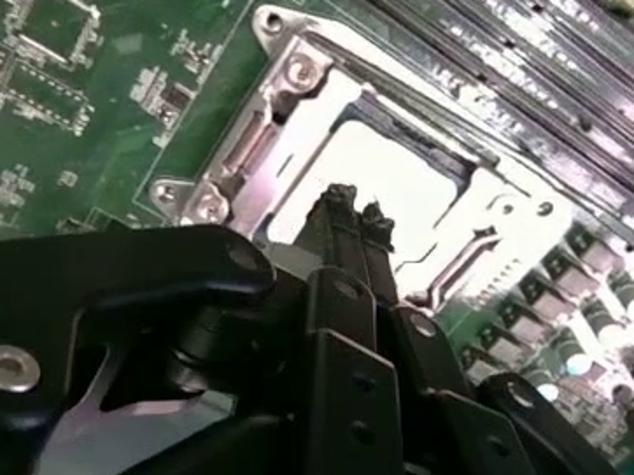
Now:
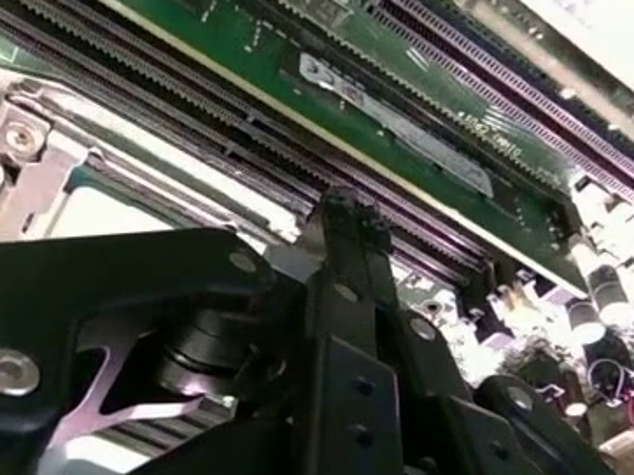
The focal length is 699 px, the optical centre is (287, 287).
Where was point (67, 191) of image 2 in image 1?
[333, 129]
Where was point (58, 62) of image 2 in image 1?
[350, 0]
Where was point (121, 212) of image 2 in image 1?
[379, 148]
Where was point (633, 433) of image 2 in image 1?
out of view
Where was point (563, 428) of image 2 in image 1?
on the gripper
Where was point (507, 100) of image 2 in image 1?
out of view
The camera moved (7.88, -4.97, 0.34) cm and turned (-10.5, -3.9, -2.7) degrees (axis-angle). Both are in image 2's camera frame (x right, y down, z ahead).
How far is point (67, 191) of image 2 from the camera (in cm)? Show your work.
Match in image 1: (333, 129)
Lens distortion: small
Corrected for the turn = (333, 129) rotated by (10.5, 3.9, 2.7) degrees = (397, -11)
Shift in x = 397 - 67 = 330 px
Pixels from centre = 397 - 287 = 110 px
Depth = (focal length · move right - pixels from centre · move ahead) / shift = (699 · 7.88 - 110 · 0.34) / 330 = (5508.12 - 37.4) / 330 = 5470.72 / 330 = 16.6 cm
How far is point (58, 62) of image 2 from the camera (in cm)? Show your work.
Match in image 1: (350, 0)
Lens distortion: small
Corrected for the turn = (350, 0) rotated by (10.5, 3.9, 2.7) degrees = (426, -163)
Shift in x = 426 - 58 = 368 px
Pixels from centre = 426 - 287 = 139 px
Depth = (focal length · move right - pixels from centre · move ahead) / shift = (699 · 7.88 - 139 · 0.34) / 368 = (5508.12 - 47.26) / 368 = 5460.86 / 368 = 14.8 cm
